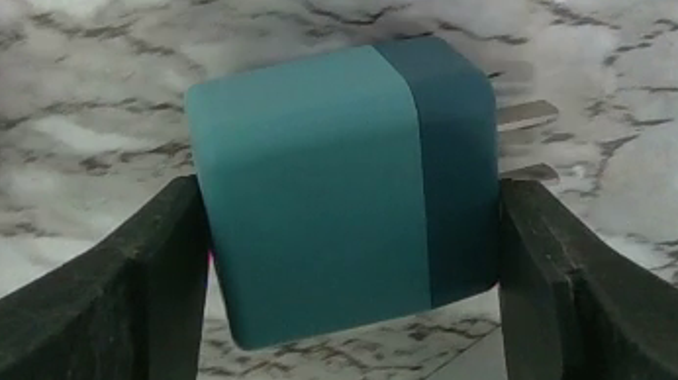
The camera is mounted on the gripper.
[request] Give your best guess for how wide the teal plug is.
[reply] That'd be about 44 millimeters.
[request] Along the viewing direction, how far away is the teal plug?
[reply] It's roughly 124 millimeters from the lens.
